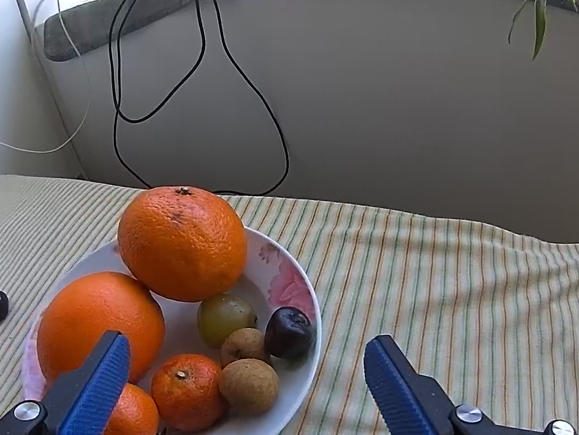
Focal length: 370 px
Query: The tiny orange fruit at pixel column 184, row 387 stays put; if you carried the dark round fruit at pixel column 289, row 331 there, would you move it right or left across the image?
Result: left
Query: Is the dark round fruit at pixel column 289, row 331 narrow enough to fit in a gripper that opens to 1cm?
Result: nope
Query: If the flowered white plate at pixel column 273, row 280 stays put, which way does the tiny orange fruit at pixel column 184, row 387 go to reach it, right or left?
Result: right
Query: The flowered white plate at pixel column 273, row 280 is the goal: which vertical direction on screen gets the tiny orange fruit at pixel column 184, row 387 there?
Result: up
